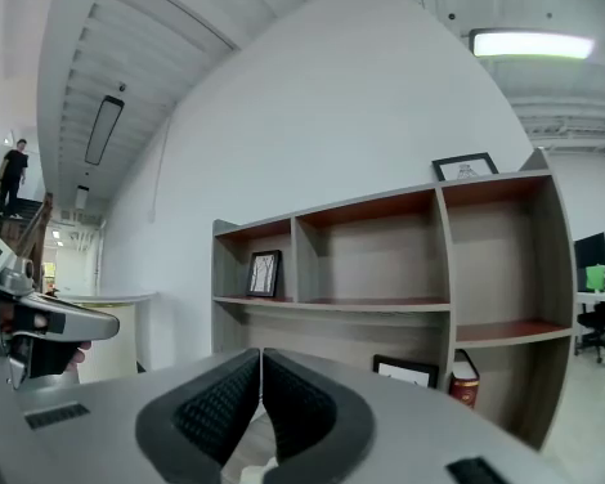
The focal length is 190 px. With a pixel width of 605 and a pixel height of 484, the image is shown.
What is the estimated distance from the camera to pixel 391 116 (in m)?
0.517

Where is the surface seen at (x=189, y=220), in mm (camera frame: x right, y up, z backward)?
(-604, 125, -937)

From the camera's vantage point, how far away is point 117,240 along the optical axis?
1882mm

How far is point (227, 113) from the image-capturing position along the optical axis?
3.105 feet

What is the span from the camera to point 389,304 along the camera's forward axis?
13.85 inches

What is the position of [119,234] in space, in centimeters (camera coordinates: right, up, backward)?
(-239.3, 14.0, -187.4)

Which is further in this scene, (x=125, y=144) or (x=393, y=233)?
(x=125, y=144)

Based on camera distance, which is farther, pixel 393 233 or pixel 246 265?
pixel 246 265

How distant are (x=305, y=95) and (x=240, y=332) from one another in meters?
0.947

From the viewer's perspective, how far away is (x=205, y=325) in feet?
2.456

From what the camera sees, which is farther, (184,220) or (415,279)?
(184,220)

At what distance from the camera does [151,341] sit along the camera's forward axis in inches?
39.92

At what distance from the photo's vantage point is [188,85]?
138.1 centimetres

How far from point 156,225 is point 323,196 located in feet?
4.211

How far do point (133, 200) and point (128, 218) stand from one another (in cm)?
23.0

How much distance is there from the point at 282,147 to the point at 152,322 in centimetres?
136.4

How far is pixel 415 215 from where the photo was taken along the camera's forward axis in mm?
459

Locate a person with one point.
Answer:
[14, 174]
